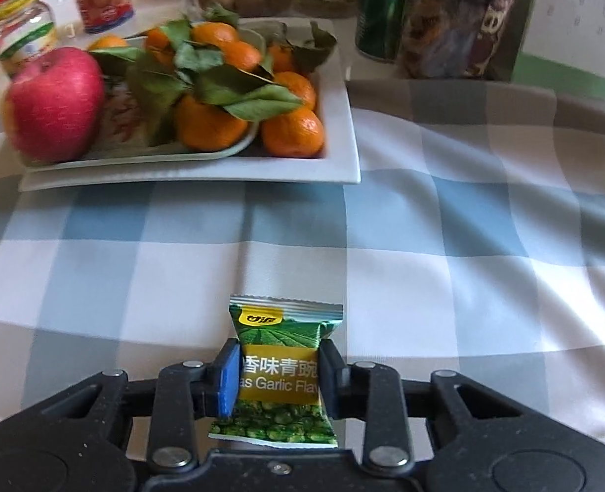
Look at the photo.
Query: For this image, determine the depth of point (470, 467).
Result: about 0.053 meters
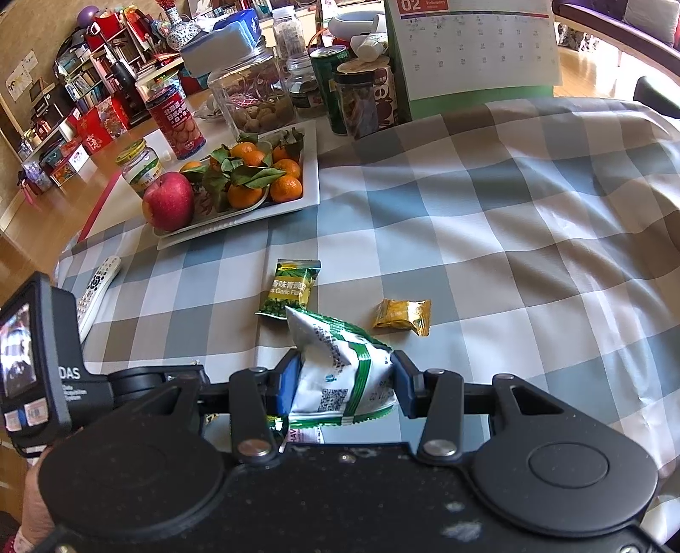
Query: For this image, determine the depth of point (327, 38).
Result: about 0.431 meters
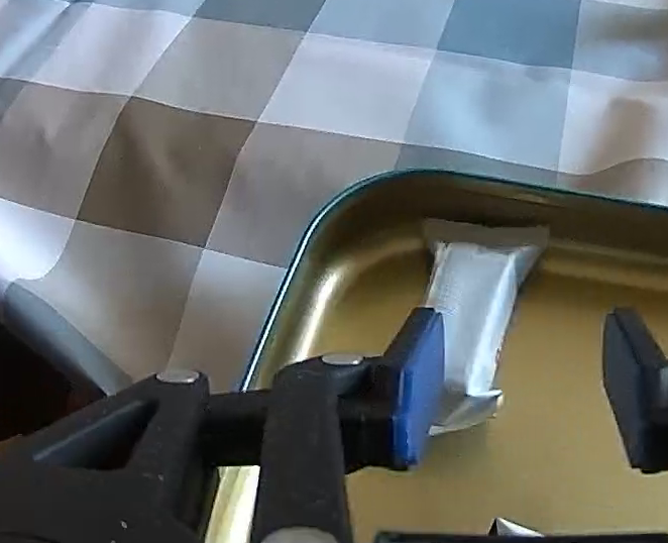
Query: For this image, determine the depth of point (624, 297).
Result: about 0.236 meters
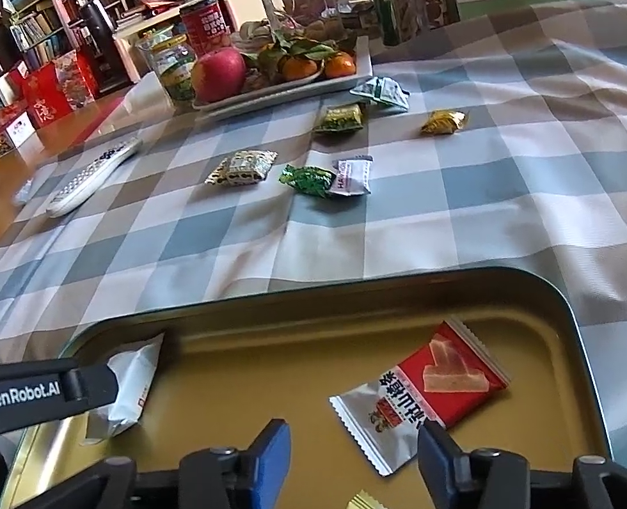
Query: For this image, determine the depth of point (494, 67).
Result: about 0.537 meters
